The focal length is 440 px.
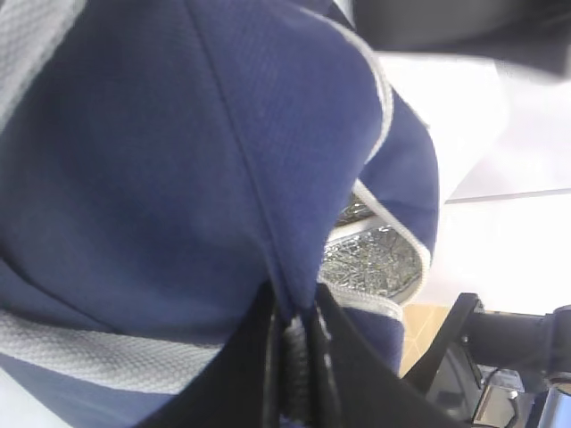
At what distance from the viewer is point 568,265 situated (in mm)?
909

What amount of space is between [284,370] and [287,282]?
0.065 feet

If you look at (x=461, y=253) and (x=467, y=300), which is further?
(x=461, y=253)

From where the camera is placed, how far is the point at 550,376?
1.670 ft

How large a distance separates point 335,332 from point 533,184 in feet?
2.93

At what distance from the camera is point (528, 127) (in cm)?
78.4

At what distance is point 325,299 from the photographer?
0.10 m

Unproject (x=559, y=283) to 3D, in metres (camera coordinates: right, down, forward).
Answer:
(0.582, 0.180, 0.940)

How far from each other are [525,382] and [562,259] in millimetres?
466

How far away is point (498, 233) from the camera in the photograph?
96.1 cm

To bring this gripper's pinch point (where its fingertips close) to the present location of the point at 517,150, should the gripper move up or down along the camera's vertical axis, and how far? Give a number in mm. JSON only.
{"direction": "up", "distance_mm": 122}

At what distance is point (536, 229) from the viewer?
905 millimetres

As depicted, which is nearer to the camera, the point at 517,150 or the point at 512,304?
the point at 517,150

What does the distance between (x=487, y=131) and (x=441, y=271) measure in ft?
1.78

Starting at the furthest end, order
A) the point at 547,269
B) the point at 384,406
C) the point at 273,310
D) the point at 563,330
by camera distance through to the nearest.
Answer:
the point at 547,269
the point at 563,330
the point at 273,310
the point at 384,406

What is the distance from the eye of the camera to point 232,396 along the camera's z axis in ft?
0.22

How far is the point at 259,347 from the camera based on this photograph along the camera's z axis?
8.4cm

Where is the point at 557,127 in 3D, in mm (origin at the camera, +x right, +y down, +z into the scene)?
(467, -123, 762)

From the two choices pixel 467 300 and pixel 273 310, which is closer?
pixel 273 310

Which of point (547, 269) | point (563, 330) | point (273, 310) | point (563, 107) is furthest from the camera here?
point (547, 269)

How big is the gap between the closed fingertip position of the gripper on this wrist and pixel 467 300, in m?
0.56

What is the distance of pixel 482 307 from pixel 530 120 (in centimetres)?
36.3

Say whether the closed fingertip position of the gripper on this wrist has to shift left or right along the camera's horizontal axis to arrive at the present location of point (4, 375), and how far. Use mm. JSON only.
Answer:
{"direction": "left", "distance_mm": 154}

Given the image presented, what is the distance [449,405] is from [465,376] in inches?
1.68

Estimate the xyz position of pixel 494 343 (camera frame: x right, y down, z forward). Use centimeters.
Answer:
(26.1, 18.0, 55.3)

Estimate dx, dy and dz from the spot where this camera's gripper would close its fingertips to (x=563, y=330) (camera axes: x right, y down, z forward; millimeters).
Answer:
(324, 122, 399)

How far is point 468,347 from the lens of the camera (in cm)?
57.5
